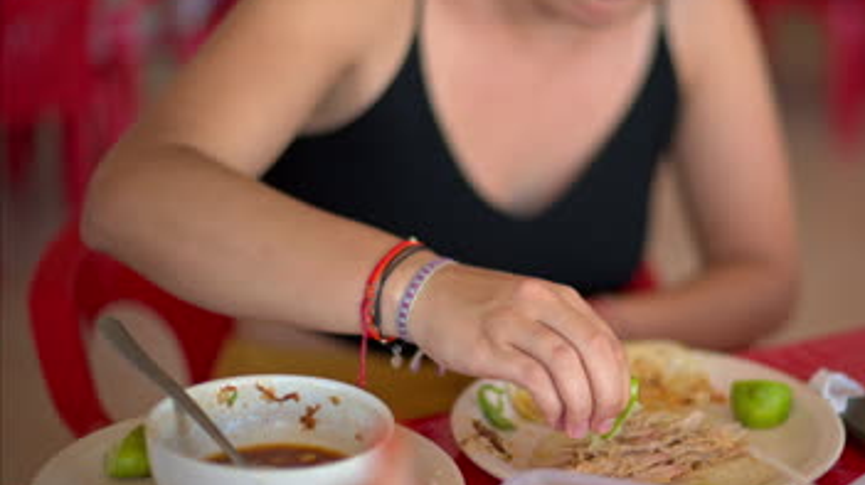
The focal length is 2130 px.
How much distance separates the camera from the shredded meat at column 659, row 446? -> 127 centimetres
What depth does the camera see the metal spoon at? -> 114 centimetres
